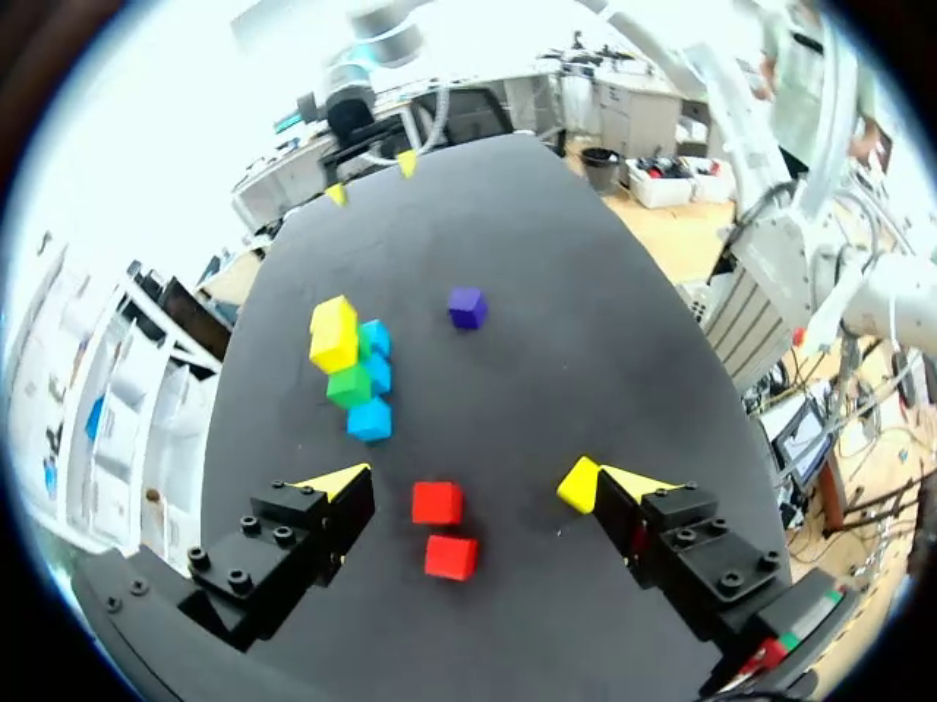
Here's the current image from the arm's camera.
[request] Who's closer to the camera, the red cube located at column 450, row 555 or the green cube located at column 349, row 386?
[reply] The red cube.
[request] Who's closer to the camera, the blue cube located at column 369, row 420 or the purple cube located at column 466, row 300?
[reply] The blue cube.
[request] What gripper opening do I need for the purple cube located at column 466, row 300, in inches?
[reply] 1.6 inches.
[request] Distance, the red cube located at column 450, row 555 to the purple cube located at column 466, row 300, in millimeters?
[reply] 233 millimeters.
